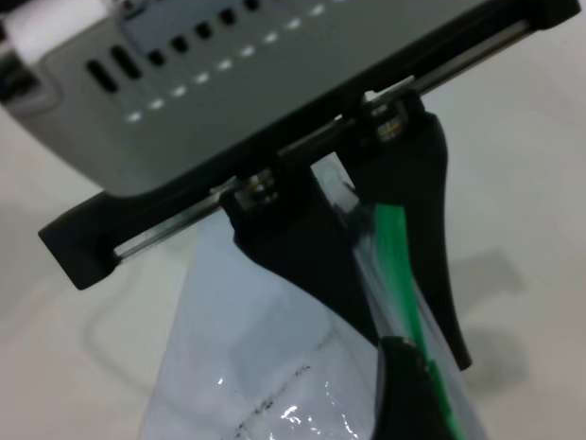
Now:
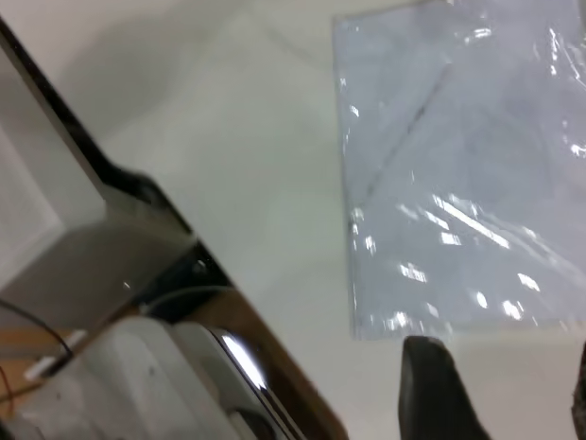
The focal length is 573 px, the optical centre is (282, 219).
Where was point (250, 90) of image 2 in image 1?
[35, 252]
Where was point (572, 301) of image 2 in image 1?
out of view
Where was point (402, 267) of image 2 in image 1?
out of view
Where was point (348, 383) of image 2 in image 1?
out of view
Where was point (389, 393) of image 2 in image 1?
out of view
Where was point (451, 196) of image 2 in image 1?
out of view
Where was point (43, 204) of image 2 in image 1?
out of view
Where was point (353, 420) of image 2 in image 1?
out of view
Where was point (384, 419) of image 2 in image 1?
out of view
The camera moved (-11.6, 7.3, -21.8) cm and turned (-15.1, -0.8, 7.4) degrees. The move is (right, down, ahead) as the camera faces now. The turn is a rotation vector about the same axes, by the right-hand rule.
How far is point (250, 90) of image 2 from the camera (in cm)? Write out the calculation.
Same point in image 1: (35, 252)
Lens distortion: small
With the camera's turn undone = (35, 252) rotated by (15.1, 0.8, -7.4) degrees = (38, 132)
Parallax in x = 38 - 250 = -212 px
Pixels from centre = 38 - 282 = -244 px
Depth = (focal length × move right - pixels from centre × move ahead) / parallax = (573 × (-11.6) - (-244) × (-21.8)) / (-212) = (-6646.8 - 5319.2) / (-212) = -11966 / (-212) = 56.4 cm
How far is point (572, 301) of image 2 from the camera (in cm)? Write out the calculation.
Same point in image 1: out of view, so can't triangulate
Estimated depth ≈ 45.2 cm
